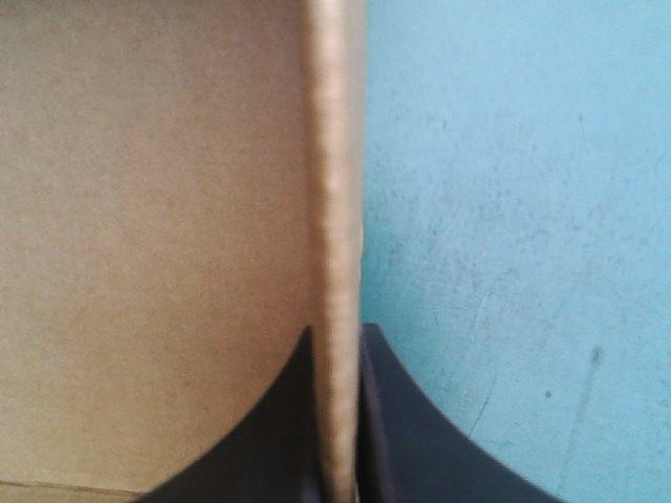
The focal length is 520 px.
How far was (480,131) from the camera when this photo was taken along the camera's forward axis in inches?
13.44

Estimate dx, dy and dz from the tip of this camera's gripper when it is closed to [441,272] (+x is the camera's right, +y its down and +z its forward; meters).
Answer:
(0.068, -0.002, 0.211)

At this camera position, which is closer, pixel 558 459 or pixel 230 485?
pixel 230 485

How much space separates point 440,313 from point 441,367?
0.108ft

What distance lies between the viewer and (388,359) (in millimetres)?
100

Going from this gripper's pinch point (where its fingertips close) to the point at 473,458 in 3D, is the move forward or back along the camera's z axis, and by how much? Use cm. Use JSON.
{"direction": "back", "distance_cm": 5.3}

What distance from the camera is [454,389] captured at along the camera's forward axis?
0.323 meters

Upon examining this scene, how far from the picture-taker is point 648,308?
31.9 centimetres

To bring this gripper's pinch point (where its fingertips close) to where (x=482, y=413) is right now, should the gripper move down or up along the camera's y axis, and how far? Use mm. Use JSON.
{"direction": "down", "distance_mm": 82}

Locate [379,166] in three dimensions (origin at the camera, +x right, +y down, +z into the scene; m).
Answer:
(0.030, -0.041, 0.346)

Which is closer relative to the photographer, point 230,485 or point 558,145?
point 230,485

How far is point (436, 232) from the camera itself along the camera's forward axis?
13.25 inches

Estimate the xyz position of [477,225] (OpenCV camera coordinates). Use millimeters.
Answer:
(92, -1, 334)

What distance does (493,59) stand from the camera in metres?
0.346

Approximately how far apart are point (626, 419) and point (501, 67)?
232 mm

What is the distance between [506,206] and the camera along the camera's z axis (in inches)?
13.15

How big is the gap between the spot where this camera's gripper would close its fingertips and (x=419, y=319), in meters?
0.217

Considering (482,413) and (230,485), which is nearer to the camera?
(230,485)

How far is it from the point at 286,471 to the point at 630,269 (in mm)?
319

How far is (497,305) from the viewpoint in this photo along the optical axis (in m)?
0.327

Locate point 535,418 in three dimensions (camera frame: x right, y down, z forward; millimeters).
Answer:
(121, 116, 316)

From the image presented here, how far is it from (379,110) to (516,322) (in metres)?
0.163

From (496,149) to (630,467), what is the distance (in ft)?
0.678

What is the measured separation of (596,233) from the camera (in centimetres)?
32.7

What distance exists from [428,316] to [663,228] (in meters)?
0.154
